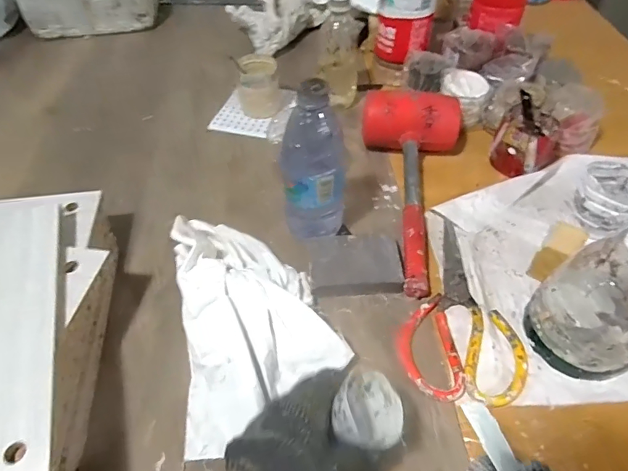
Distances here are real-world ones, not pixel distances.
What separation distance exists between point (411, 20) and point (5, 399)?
655 mm

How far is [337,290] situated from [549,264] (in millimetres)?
224

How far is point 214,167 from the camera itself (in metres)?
0.636

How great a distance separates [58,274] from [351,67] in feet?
1.533

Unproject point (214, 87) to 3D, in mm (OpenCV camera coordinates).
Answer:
(-167, -249, 758)

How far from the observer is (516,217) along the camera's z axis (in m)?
0.556

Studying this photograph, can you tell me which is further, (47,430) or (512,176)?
(512,176)

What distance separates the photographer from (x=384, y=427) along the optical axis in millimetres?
340

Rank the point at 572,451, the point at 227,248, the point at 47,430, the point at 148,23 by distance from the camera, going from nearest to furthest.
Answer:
the point at 47,430 → the point at 572,451 → the point at 227,248 → the point at 148,23

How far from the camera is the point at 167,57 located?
0.830 metres

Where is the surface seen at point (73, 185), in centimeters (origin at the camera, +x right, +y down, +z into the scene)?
(-30.6, -6.4, 57.2)

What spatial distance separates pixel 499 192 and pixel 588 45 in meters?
0.489

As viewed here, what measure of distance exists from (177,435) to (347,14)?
55.0 centimetres

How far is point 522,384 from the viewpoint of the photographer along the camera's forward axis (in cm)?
41.6

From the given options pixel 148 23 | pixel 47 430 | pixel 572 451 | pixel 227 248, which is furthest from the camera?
pixel 148 23

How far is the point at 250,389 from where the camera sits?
397 millimetres

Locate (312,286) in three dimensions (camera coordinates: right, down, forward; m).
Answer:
(-0.002, 0.056, 0.486)

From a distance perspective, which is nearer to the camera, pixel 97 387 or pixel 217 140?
pixel 97 387

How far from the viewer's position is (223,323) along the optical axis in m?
0.418

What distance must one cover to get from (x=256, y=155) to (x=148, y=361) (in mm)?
333

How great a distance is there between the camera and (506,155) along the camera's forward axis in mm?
589

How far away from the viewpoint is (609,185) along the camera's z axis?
0.537 meters
